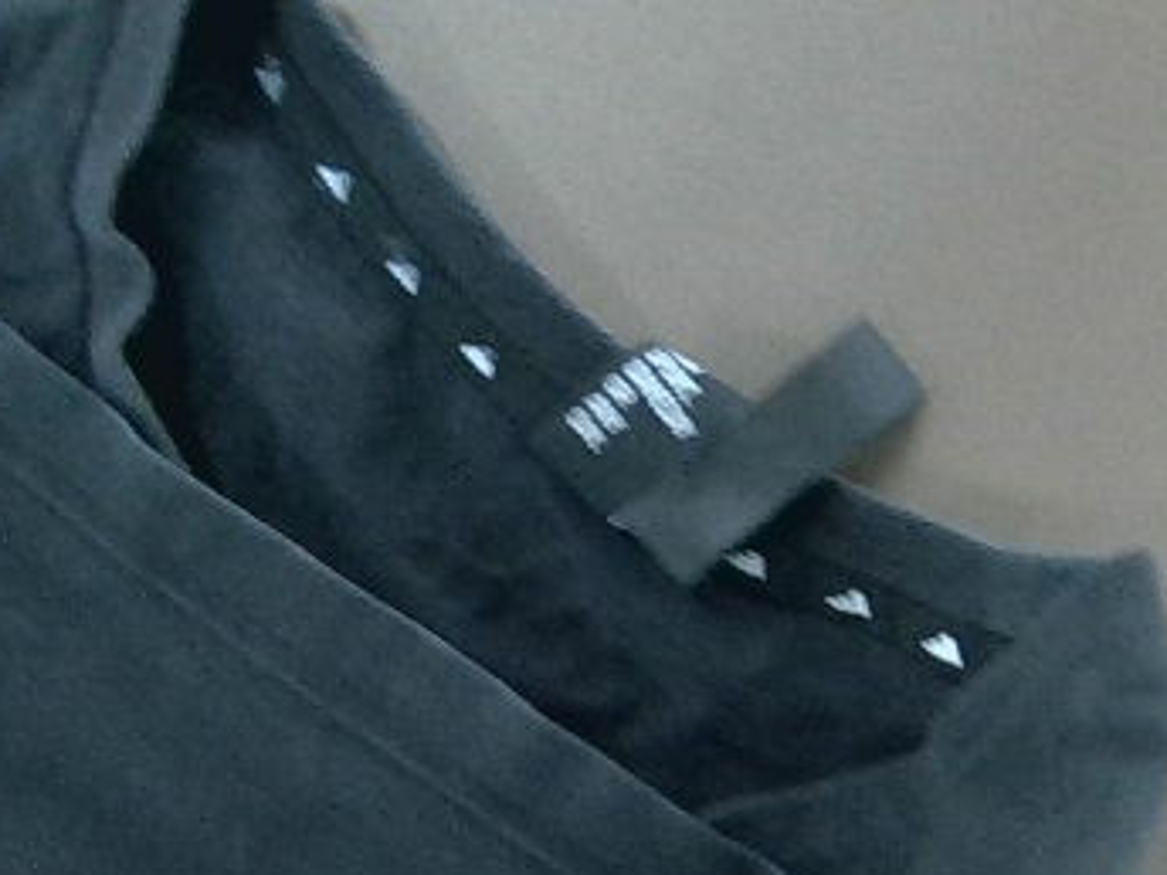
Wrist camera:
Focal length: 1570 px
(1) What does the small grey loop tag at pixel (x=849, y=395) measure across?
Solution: Somewhere near 0.015 metres.
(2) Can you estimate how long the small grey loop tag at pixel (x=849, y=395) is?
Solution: 0.054 metres.
